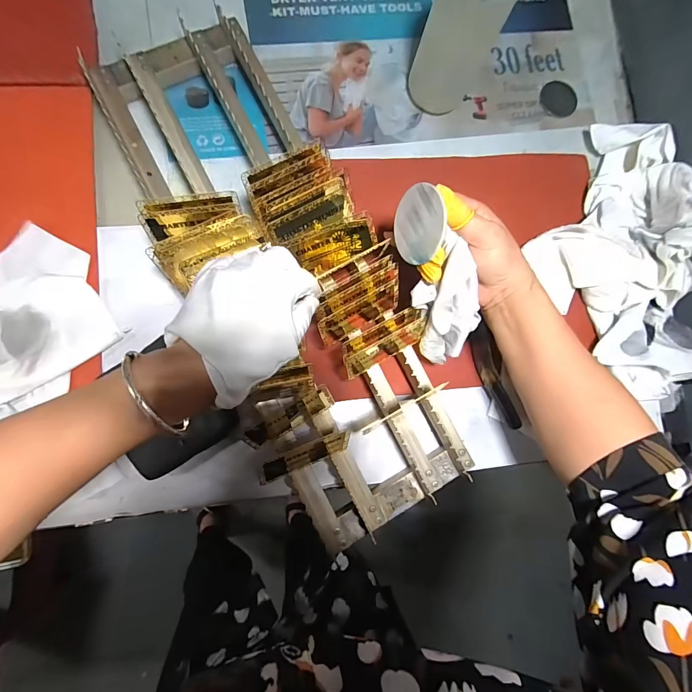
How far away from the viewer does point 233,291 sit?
22.5 cm

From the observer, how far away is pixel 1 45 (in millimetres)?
373

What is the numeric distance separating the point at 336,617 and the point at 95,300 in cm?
44.1

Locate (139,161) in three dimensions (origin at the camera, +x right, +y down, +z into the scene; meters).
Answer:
(-0.219, -0.195, 0.374)

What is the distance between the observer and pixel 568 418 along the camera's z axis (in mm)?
280

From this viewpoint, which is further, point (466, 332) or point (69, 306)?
point (69, 306)

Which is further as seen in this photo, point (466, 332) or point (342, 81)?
point (342, 81)

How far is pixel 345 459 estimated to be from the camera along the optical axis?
0.36 m

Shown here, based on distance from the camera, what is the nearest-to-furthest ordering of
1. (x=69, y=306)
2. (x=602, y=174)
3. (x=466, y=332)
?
(x=466, y=332), (x=69, y=306), (x=602, y=174)

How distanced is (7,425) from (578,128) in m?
0.66

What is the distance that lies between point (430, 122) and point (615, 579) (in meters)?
0.49

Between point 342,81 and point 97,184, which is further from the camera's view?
point 342,81

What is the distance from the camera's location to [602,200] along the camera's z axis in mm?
417

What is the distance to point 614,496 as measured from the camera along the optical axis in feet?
0.84

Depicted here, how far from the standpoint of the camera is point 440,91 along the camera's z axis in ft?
1.44

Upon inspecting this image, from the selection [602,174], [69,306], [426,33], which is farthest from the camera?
[602,174]

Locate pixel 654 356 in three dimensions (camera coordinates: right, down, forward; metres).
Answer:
(0.373, 0.012, 0.427)

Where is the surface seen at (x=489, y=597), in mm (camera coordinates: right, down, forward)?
(484, 852, 1195)

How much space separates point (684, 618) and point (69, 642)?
4.940 ft

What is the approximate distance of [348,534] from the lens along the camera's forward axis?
35.8cm

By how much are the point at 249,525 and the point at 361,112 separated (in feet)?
3.93

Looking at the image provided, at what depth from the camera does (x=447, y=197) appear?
275 millimetres

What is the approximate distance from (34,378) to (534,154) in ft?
2.02
